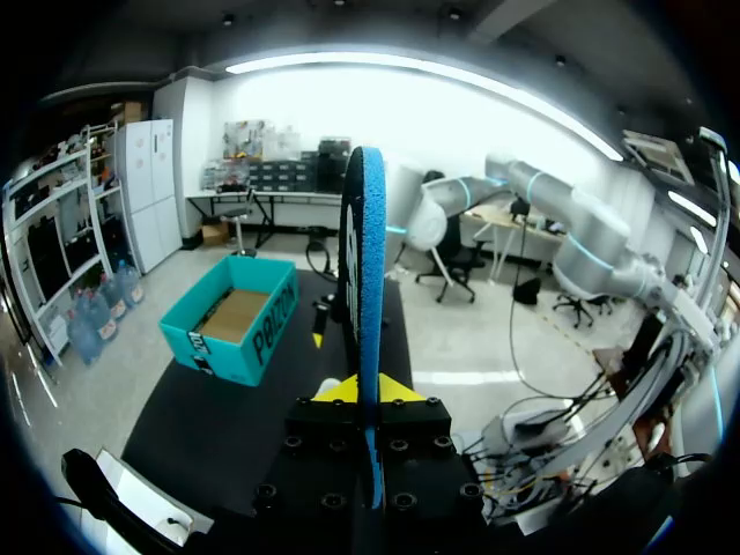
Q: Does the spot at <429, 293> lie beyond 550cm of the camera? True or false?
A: False.
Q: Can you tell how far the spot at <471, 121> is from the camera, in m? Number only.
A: 2.49
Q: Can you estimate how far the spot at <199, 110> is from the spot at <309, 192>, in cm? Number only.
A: 227
